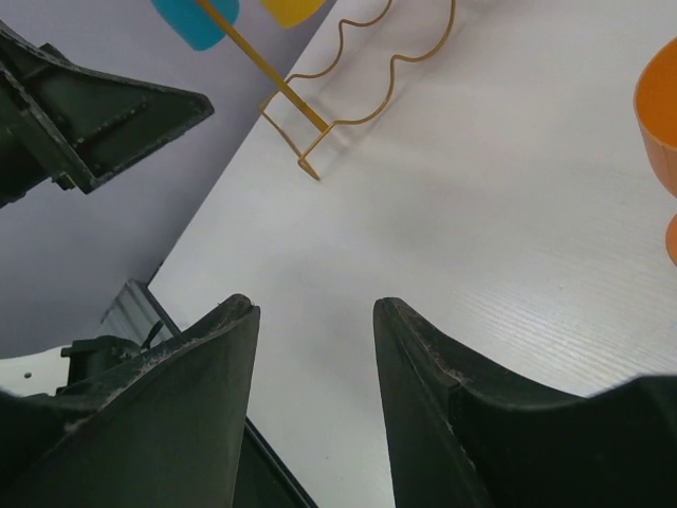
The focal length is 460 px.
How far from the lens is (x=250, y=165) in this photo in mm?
708

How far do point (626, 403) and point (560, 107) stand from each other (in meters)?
0.47

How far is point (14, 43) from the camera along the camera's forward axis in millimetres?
220

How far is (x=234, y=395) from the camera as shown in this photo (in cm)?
11.4

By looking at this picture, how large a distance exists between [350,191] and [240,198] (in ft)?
0.68

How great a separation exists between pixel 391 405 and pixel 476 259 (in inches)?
12.89

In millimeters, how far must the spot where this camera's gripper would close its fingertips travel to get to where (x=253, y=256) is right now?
478

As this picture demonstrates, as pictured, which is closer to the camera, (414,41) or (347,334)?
(347,334)

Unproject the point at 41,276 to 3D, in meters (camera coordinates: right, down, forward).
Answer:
(-0.458, 0.035, 0.683)

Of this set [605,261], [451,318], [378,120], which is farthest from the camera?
[378,120]

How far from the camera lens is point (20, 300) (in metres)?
0.68

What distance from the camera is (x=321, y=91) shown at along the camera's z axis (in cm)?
67.6

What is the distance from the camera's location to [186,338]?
10.3 centimetres

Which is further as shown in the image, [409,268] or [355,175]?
[355,175]

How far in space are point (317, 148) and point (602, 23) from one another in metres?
0.35

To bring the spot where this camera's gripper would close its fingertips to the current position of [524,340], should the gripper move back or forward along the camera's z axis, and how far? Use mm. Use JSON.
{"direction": "forward", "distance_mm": 222}

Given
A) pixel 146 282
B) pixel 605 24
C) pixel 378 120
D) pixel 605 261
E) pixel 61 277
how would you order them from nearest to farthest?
pixel 605 261, pixel 605 24, pixel 378 120, pixel 61 277, pixel 146 282

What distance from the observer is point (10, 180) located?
26.6cm

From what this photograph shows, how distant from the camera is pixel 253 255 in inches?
24.21

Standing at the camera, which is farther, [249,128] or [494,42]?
[249,128]

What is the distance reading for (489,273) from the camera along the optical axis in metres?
0.41

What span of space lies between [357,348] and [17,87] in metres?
0.35

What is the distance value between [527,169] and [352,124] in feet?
0.79

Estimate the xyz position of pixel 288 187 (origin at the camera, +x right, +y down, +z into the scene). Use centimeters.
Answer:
(-7.0, -9.1, 62.9)

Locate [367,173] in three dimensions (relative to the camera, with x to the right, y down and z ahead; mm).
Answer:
(35, -98, 552)

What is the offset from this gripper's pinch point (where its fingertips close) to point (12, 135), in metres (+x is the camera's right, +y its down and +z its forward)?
(-0.180, -0.085, 0.103)

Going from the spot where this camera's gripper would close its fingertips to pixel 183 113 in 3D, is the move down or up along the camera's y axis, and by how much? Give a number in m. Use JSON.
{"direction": "up", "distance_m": 0.098}
